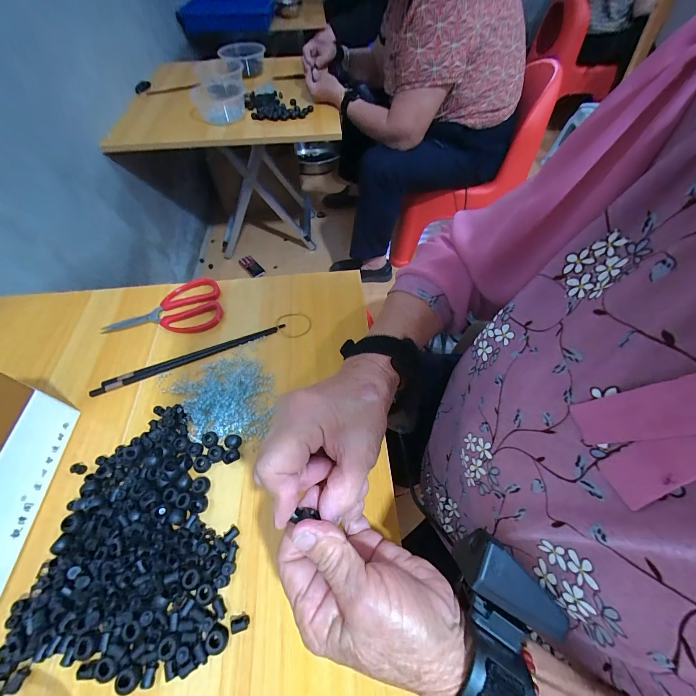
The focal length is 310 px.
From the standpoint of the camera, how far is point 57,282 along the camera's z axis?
62.8 centimetres

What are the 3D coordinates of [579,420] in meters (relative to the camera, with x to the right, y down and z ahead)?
(0.149, 0.047, 0.199)

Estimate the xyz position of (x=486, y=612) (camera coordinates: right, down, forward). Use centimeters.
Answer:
(8.4, 16.0, 18.6)

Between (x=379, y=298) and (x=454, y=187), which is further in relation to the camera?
(x=379, y=298)

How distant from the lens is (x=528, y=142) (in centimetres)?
87.9

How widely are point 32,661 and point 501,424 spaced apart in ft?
1.40

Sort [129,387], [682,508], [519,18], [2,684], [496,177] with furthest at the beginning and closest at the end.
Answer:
[496,177] > [519,18] > [129,387] > [2,684] > [682,508]

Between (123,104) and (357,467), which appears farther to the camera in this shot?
(123,104)

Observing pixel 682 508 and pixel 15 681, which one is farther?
pixel 15 681

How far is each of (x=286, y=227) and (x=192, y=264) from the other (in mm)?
415

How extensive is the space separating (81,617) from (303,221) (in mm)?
1357

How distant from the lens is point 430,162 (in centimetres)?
86.9

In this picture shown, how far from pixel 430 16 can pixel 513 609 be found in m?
0.93

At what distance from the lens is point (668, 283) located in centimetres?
15.9

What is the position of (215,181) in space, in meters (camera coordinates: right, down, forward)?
(-0.541, -0.678, 1.253)

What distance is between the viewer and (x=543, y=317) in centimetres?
23.8

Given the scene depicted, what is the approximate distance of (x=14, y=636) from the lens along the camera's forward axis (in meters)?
0.25

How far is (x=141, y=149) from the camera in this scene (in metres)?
0.78

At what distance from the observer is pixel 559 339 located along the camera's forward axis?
212mm

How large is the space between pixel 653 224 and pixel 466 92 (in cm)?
78.0

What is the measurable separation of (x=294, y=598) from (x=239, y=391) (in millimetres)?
227

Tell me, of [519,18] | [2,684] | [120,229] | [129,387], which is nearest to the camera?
[2,684]

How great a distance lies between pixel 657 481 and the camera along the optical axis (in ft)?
0.51
